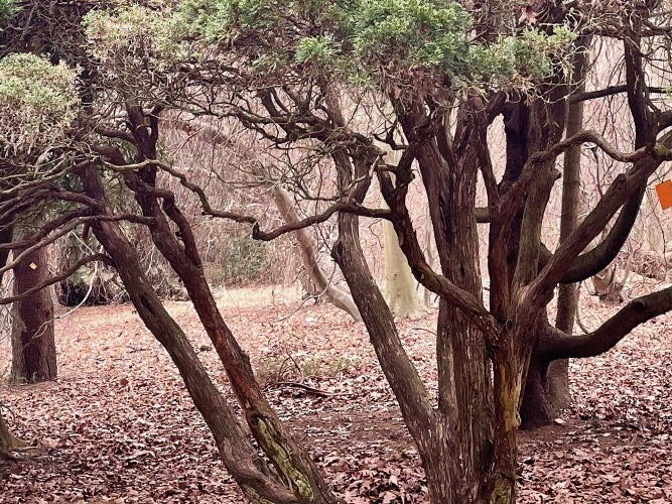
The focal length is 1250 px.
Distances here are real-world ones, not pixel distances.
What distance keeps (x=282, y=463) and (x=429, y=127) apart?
7.12ft

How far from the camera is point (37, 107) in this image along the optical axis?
507cm

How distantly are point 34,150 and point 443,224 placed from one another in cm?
215

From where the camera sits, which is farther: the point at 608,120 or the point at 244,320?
the point at 244,320

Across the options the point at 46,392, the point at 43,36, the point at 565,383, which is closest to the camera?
the point at 43,36

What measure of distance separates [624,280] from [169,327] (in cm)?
1085

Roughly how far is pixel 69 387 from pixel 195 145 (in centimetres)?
376

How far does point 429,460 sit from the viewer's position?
657 cm

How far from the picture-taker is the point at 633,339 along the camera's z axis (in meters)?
14.9

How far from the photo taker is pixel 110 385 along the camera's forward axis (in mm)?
14215

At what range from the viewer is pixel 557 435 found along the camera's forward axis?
9.03 metres

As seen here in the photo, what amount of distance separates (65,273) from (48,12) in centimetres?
193

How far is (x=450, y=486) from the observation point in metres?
6.44

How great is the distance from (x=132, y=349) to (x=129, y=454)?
296 inches

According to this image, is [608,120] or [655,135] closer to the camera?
[655,135]

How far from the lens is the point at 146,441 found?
1064 cm

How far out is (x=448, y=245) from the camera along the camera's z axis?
656cm

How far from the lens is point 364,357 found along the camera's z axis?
1458 centimetres

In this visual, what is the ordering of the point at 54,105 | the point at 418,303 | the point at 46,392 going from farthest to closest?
the point at 418,303, the point at 46,392, the point at 54,105

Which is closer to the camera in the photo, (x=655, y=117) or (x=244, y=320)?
(x=655, y=117)

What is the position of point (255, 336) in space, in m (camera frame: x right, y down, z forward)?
(-1.11, 1.17, 17.42)

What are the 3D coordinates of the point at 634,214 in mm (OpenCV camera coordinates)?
(1833, -232, 7624)

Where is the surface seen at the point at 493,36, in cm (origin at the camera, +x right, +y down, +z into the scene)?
(69, -94, 545)
